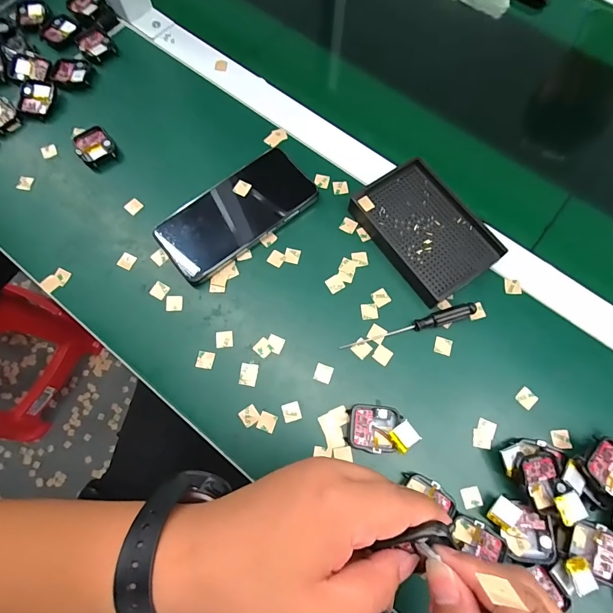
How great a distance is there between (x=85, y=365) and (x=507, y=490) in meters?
1.075

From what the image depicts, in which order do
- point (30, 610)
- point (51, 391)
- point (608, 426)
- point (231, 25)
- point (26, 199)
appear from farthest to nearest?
point (51, 391) > point (231, 25) > point (26, 199) > point (608, 426) > point (30, 610)

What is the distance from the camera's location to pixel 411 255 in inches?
14.56

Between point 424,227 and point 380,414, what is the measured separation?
0.189 meters

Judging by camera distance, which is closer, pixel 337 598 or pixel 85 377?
pixel 337 598

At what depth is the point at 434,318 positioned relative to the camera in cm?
35.3

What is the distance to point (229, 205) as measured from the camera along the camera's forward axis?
0.388m

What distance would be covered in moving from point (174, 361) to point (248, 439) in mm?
101

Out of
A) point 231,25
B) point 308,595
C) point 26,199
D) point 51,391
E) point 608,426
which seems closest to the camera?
point 308,595

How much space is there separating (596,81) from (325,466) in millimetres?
1106

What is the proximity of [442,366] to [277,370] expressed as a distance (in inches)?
6.11

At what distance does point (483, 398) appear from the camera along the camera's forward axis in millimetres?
344

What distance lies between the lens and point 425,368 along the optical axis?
351 millimetres

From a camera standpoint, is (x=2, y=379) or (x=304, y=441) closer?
(x=304, y=441)

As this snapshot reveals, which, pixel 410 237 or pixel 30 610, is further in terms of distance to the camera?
pixel 410 237

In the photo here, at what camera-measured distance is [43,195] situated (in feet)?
1.356

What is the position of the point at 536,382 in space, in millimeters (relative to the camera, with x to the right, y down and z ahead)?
(213, 71, 349)

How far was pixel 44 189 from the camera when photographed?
16.34 inches

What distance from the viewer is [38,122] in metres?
0.433

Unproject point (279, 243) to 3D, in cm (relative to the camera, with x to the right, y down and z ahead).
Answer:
(-2.8, -6.5, 38.9)

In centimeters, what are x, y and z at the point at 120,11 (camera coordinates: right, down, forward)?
(-23.3, -37.0, 47.0)

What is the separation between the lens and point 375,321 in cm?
36.3

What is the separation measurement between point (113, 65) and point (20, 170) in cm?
17.1
